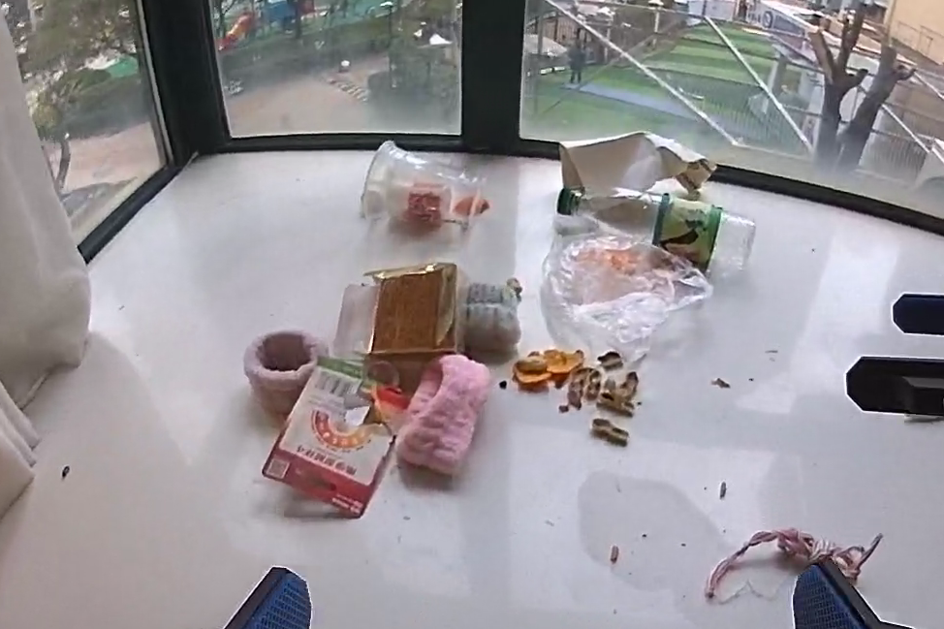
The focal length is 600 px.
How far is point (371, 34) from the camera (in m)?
0.69
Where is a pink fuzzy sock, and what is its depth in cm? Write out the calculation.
Position in the image: (450, 396)
Edges: (424, 466), (464, 357)
Apparent size = √((464 - 424)² + (466 - 357)²) = 116 px
True size ≈ 9.0 cm
Distance from the camera = focal length × true size / apparent size = 600 × 9.0 / 116 = 46.6 cm
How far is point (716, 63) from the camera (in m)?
0.69
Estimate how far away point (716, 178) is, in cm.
79.7
